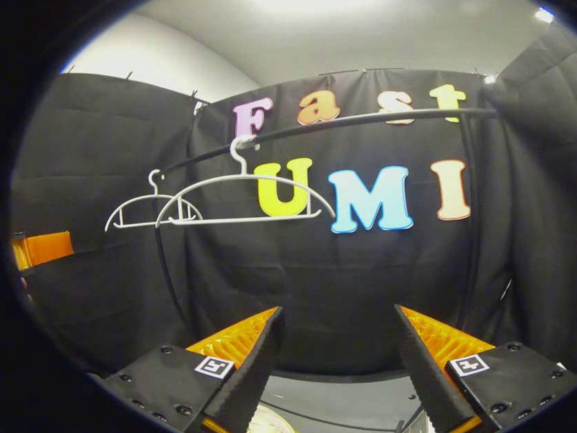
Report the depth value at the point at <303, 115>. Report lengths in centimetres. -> 102.0 centimetres.
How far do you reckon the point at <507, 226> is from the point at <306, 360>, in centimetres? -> 132.0 centimetres.
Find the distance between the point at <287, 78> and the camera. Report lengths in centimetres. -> 233.2 centimetres.
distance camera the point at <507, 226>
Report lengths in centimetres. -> 58.5 centimetres.
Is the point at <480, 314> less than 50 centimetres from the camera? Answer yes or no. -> No.
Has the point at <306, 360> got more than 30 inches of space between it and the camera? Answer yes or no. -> Yes.
